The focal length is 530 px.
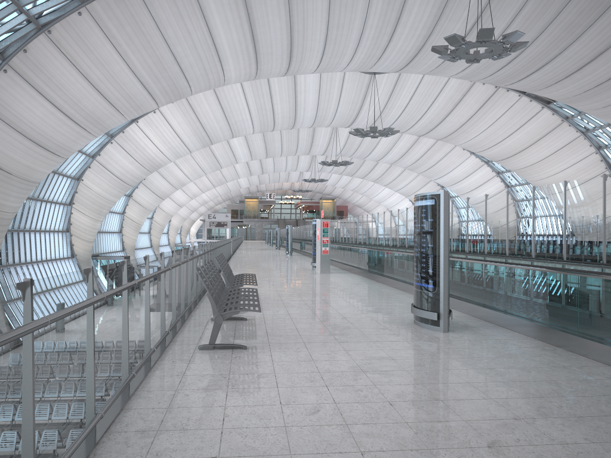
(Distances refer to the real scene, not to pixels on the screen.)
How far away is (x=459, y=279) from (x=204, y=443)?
6.90m

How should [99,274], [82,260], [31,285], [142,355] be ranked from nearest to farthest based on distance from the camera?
[31,285]
[99,274]
[142,355]
[82,260]

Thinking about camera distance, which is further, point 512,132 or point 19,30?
point 512,132

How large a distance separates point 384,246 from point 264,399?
604 inches

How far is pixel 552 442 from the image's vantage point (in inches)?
130

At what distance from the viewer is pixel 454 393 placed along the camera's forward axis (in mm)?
4293

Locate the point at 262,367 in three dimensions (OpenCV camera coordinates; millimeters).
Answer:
(-411, 1337, 5101)

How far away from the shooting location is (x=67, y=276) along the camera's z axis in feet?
9.88

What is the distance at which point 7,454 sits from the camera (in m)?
2.27

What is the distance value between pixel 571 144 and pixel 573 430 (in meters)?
49.3

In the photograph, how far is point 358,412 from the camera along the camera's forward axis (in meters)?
3.82

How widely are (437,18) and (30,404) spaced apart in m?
29.1

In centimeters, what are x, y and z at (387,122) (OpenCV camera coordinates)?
(770, -999, 4964)

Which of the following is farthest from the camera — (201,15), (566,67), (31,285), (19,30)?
(566,67)

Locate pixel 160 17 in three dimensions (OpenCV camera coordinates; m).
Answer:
(-6.77, -9.85, 24.65)

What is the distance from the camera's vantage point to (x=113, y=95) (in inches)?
1094

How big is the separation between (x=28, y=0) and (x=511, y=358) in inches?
890

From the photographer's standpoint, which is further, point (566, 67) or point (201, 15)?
point (566, 67)

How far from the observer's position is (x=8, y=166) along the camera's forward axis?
89.7 ft

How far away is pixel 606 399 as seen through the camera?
164 inches

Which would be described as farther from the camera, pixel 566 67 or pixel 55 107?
pixel 566 67

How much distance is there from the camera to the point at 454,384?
457 centimetres

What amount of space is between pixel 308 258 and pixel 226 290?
21.0 metres
